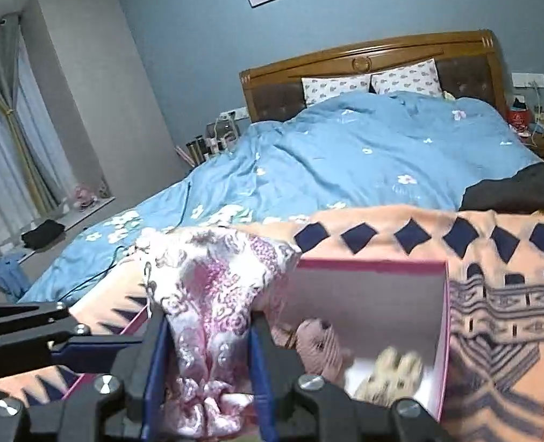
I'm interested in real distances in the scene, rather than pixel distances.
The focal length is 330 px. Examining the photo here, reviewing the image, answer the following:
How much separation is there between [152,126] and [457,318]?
291.2 centimetres

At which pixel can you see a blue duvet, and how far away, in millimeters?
(354,160), 1157 millimeters

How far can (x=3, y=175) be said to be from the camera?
1.899m

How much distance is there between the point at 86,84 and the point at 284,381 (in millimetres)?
2758

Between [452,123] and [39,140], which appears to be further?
[39,140]

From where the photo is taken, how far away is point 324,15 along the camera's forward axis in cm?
186.9

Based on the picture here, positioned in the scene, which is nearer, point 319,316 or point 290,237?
point 319,316

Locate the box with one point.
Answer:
(443, 327)

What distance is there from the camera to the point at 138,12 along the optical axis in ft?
7.803

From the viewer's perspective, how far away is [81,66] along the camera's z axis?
2.096m

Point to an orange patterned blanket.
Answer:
(542, 332)

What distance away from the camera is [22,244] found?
6.380 feet

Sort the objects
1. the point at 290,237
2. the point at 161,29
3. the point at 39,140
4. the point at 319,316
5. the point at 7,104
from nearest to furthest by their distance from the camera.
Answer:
the point at 319,316 → the point at 290,237 → the point at 7,104 → the point at 39,140 → the point at 161,29

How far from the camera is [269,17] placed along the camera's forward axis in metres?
2.025

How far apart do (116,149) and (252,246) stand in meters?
2.672

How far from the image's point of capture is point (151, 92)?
9.018ft

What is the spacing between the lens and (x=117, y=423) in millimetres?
62

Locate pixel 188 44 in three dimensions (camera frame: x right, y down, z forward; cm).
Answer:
(-61.6, -146.6, 238.4)

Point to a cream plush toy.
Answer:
(392, 370)

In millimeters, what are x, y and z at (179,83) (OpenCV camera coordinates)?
(-760, -1209, 2622)

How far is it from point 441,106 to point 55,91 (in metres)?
2.667

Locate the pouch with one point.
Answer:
[214, 311]
